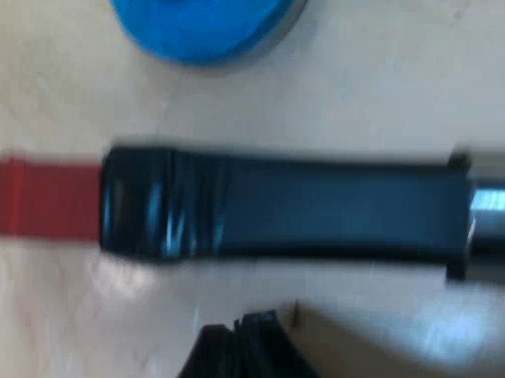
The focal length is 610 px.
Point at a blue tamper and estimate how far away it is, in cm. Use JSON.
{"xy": [205, 11], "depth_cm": 13.5}
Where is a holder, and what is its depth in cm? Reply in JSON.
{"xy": [305, 220], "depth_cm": 10.7}
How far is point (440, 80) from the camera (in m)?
0.124
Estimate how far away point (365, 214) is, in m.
0.104
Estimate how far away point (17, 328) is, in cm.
16.1
